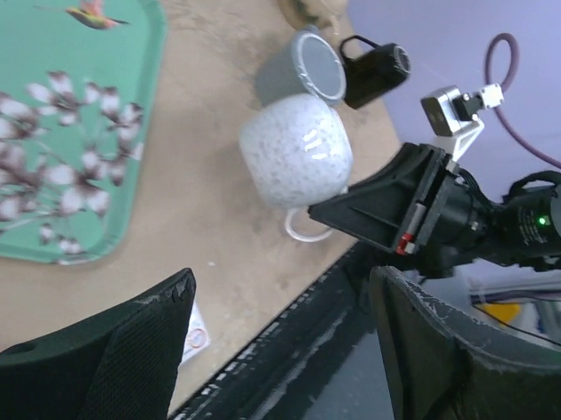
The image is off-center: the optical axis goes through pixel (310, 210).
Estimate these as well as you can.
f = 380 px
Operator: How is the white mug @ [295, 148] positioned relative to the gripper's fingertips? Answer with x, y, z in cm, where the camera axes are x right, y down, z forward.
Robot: (-0.4, -7.5, 16.1)
